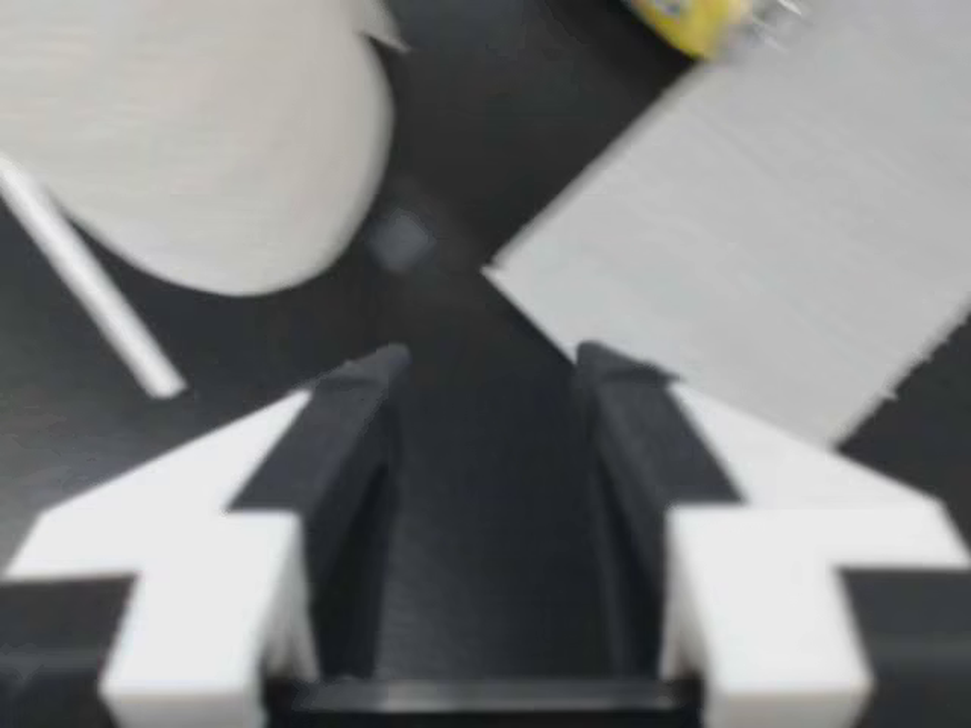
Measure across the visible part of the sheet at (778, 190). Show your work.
True span ≈ 13.9 cm
Endpoints: (679, 85), (929, 349)
Span in pixels = √((929 − 679)² + (349 − 85)²) = 364 px
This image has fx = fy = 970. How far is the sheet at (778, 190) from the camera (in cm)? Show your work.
Depth = focal length × true span / span in pixels = 970 × 13.9 / 364 = 37.0 cm
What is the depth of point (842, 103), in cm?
37.4
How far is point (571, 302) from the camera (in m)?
0.365
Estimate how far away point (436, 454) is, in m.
0.357
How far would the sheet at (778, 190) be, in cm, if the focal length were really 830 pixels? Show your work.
Depth = focal length × true span / span in pixels = 830 × 13.9 / 364 = 31.7 cm
